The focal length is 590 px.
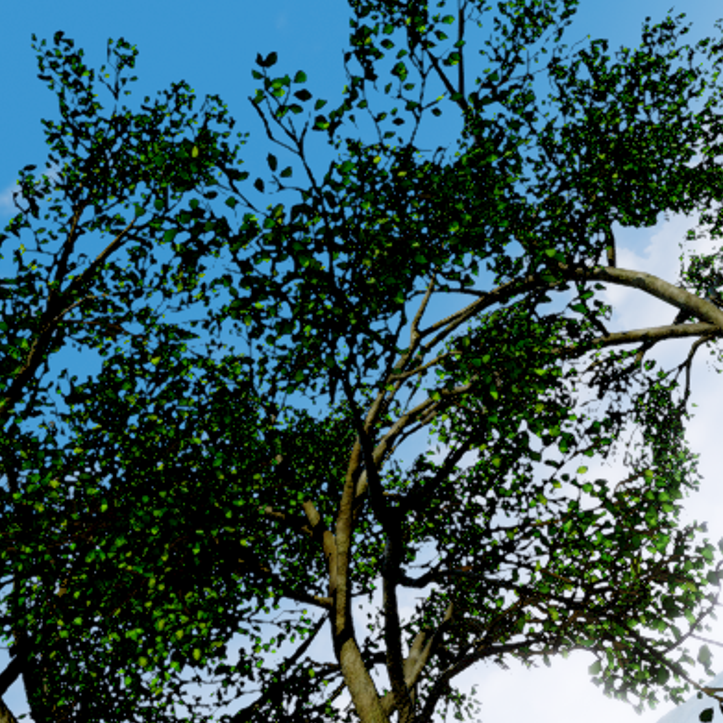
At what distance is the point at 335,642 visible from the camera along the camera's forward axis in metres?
10.7

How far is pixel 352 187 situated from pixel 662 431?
2509 cm

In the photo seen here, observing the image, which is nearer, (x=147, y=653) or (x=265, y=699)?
(x=147, y=653)

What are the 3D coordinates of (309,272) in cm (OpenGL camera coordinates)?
(-44, 82, -522)

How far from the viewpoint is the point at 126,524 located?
7.16m

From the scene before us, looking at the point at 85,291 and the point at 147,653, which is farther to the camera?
the point at 85,291

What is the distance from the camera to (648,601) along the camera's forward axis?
18.9ft

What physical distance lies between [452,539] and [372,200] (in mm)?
10010

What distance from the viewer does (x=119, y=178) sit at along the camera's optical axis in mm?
12378

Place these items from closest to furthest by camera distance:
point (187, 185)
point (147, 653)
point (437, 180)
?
point (187, 185)
point (437, 180)
point (147, 653)

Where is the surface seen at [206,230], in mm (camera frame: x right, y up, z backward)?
(-1292, 1145, -5007)

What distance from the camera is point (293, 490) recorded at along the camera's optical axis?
12801mm

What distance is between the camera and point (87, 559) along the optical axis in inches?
279

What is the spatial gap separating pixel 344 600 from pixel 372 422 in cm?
320

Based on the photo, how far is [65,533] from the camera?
30.7 ft

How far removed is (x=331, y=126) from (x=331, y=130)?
0.04m

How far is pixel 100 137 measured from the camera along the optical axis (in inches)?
486

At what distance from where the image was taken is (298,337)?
5965 mm

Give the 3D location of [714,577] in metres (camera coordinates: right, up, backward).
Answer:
(3.10, -1.84, -5.22)

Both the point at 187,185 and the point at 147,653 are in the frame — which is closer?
the point at 187,185

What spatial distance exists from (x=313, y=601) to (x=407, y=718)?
2.84m

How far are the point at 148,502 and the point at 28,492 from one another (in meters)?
1.51

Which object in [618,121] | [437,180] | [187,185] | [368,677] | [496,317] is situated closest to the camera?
[187,185]
